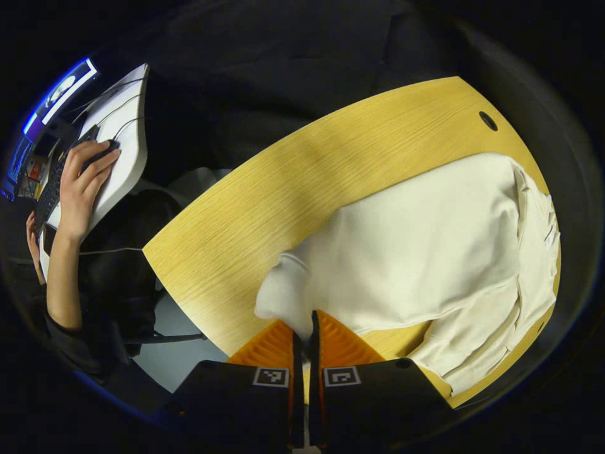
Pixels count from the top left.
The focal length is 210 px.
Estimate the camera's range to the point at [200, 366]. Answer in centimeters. 5.9
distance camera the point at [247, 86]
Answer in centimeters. 51.6
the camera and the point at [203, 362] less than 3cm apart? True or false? false
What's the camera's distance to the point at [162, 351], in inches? 32.3
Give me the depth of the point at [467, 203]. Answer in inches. 7.0
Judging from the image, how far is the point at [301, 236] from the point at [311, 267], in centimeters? 3.4
